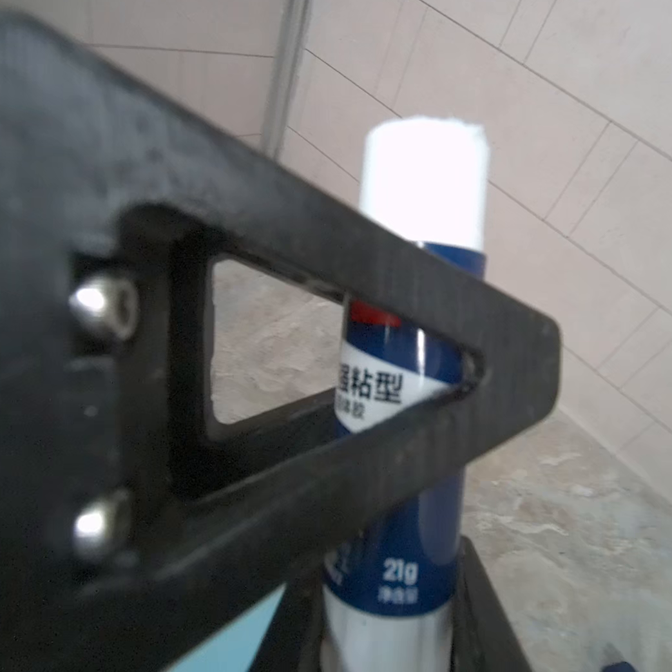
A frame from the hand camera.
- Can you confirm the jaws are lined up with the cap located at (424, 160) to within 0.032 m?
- No
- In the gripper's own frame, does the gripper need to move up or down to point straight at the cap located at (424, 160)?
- It's up.
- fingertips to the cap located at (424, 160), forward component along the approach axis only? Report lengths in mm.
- That'd be 10 mm.
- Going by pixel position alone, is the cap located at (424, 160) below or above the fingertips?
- In the photo, the cap located at (424, 160) is above the fingertips.
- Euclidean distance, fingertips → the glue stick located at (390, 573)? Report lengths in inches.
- 1.1 in.
